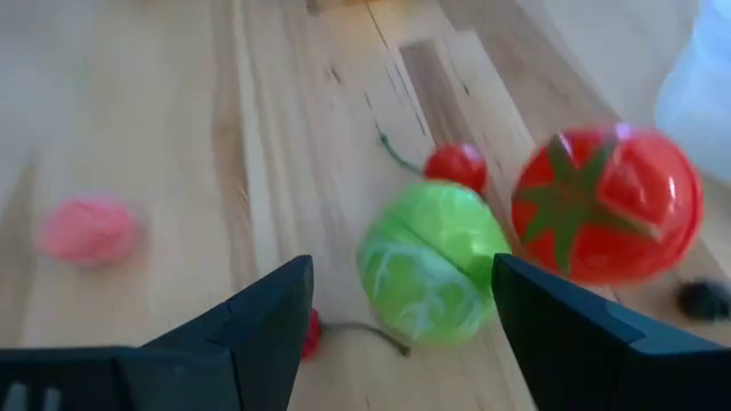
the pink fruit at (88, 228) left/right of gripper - left
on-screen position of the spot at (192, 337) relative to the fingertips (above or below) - below
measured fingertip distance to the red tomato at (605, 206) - 6.1 centimetres
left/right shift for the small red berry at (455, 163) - right: 2.2 centimetres
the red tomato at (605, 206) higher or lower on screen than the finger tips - higher
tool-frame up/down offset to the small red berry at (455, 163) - up: 2.1 centimetres
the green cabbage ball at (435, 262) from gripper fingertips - 0.9 centimetres
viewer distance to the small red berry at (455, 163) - 14.3 centimetres
